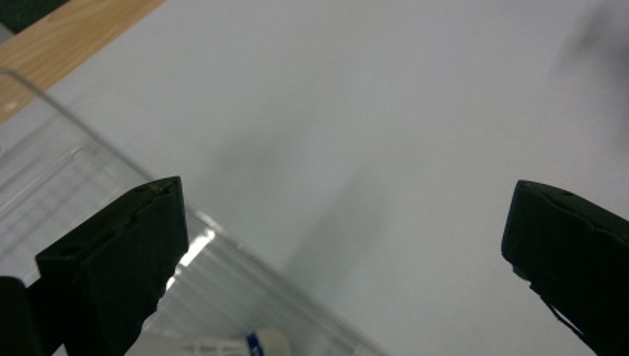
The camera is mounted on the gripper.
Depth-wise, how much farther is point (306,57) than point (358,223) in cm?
5.5 centimetres.
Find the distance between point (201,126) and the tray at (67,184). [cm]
9.7 centimetres.
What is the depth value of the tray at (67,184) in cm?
21.9 centimetres.
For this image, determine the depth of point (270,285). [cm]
20.3 centimetres.
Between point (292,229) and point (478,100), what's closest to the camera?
Point (292,229).
